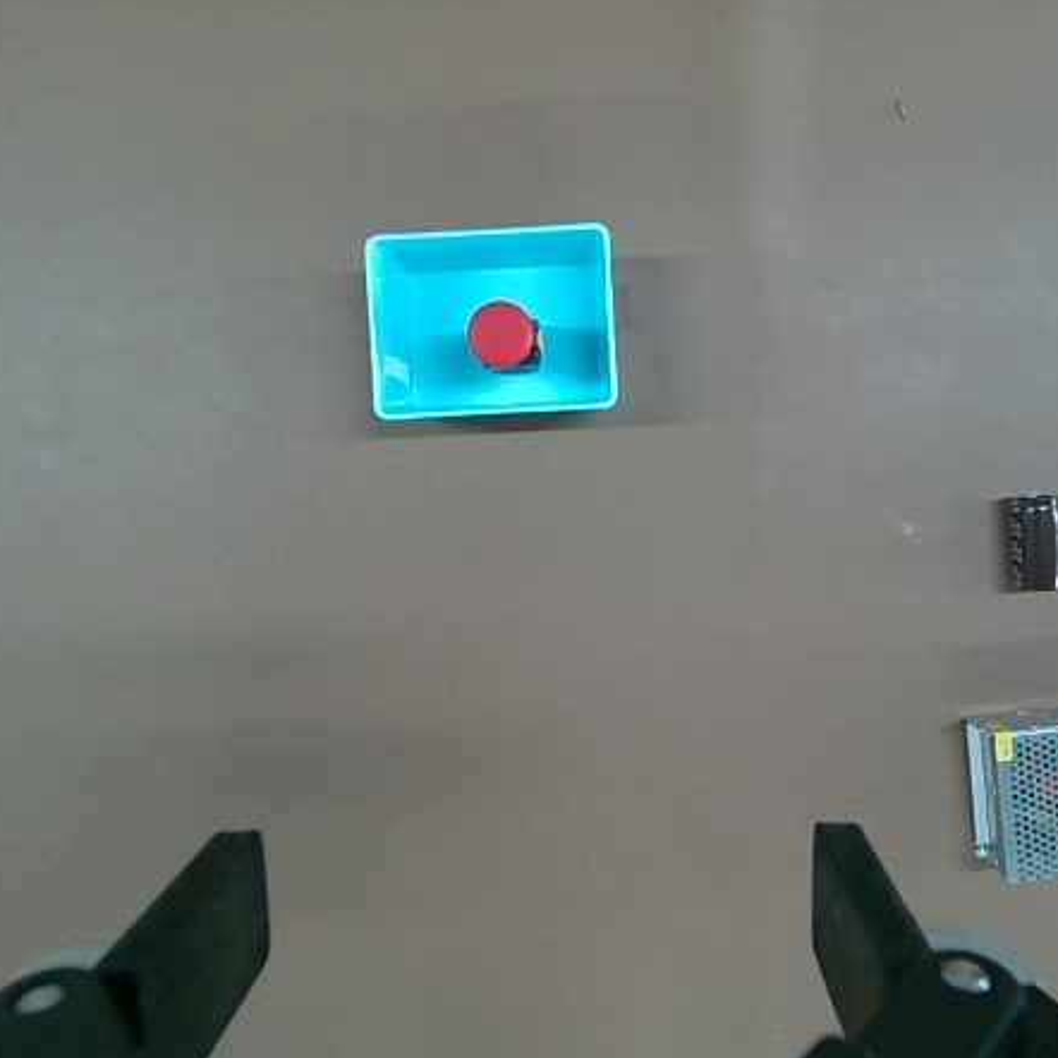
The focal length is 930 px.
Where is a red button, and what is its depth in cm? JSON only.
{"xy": [503, 333], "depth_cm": 53.4}
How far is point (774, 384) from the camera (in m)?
0.612
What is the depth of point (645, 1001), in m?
0.630
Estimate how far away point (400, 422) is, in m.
0.616
